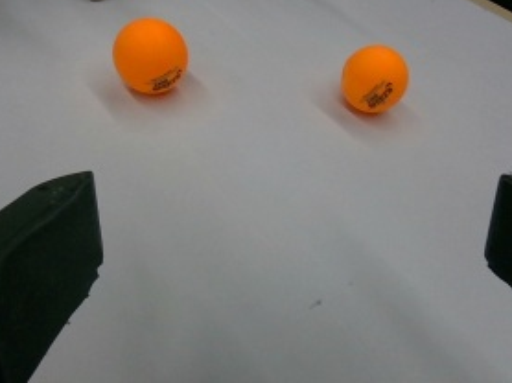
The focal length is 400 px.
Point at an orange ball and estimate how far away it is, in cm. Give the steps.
Position in the image: (150, 45)
Edge pixels: (113, 56), (186, 56)
Size in the image = 186 - 113 = 73 px
Physical size ~ 3.8 cm
Distance from the camera = focal length * physical size / size in the image = 400 * 3.8 / 73 = 20.8 cm
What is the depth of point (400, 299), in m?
0.168
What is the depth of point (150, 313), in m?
0.147
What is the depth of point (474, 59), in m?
0.328
